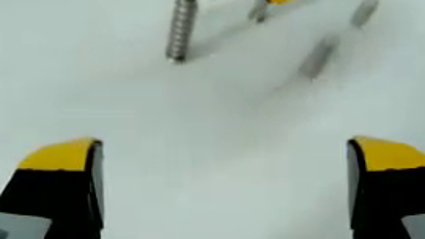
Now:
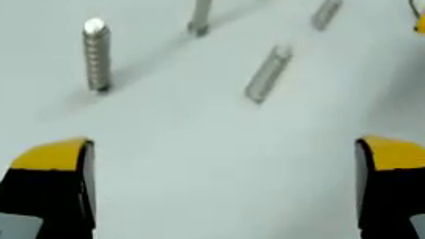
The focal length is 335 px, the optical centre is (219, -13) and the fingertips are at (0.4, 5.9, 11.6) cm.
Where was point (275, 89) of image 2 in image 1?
[322, 72]
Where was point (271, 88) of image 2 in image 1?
[318, 75]
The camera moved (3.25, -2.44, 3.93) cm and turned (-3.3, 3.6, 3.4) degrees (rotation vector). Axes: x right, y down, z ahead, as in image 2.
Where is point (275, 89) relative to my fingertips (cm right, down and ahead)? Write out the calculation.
Match in image 1: (322, 72)
Lens distortion: small
Corrected for the turn = (322, 72) rotated by (3.3, -3.6, -3.4) degrees = (302, 45)
Parallax in y = 45 − 89 = -44 px
Pixels from centre = 45 − (-13) = 58 px
Depth = (focal length × move down − pixels from centre × move ahead) ÷ parallax = (335 × (-2.44) − 58 × 3.93) ÷ (-44) = (-817.4 − 227.94) ÷ (-44) = -1045.34 ÷ (-44) = 23.8 cm
Right of the camera ≈ 4.1 cm
Down from the camera ≈ 7.7 cm
Offset = (right, down, depth) − fingertips = (4.1, 7.7, 23.8) − (0.4, 5.9, 11.6) = (3.7, 1.8, 12.2) cm
Between the fingers? no
